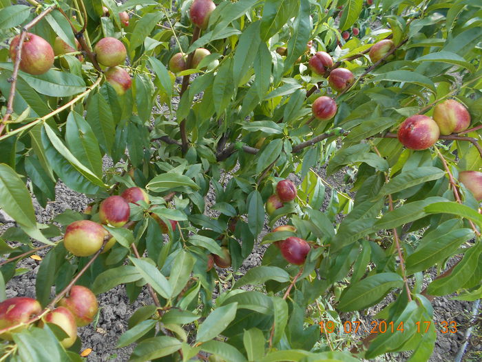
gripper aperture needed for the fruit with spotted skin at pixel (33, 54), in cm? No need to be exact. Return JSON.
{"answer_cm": 6}
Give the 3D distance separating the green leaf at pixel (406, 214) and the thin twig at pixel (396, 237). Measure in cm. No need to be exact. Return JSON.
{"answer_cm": 8}
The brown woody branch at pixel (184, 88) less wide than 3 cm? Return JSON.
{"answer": true}
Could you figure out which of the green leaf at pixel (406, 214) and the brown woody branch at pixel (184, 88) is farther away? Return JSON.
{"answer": "brown woody branch"}
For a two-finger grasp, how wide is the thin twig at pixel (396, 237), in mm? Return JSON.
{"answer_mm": 6}
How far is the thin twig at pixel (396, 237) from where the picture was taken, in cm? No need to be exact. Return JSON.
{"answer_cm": 70}
